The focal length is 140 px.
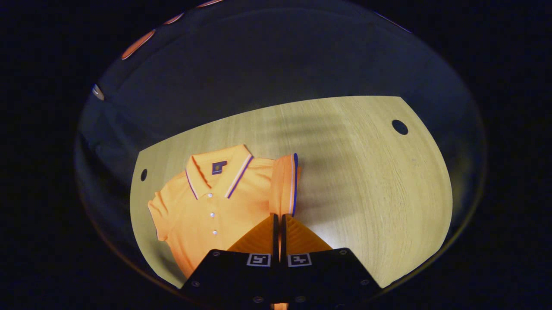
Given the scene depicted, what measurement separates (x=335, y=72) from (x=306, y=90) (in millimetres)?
93

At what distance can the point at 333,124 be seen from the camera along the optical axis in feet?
0.97

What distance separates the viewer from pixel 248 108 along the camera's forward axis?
1.139ft

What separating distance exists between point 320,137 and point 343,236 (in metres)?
0.23

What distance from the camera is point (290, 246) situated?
83 millimetres

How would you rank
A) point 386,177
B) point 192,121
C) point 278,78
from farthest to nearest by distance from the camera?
point 192,121 > point 278,78 > point 386,177

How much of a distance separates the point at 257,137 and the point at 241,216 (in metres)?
0.20

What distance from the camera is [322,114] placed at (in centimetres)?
31.3

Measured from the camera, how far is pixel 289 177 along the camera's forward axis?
16.1 centimetres

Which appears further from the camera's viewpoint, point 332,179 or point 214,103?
point 214,103

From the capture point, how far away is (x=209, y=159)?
0.30 meters

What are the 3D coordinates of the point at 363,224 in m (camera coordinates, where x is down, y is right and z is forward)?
(0.133, 0.152, 0.182)

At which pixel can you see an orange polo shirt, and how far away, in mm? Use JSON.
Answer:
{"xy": [207, 206], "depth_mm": 245}

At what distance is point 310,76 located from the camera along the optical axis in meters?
0.25

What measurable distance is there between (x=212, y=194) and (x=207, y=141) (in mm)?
168

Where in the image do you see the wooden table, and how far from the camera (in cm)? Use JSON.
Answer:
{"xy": [371, 181], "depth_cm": 21.8}

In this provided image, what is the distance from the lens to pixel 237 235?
0.20 m

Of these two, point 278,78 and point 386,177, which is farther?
point 278,78

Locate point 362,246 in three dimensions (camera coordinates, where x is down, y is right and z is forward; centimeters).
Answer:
(17.6, 15.2, 16.2)
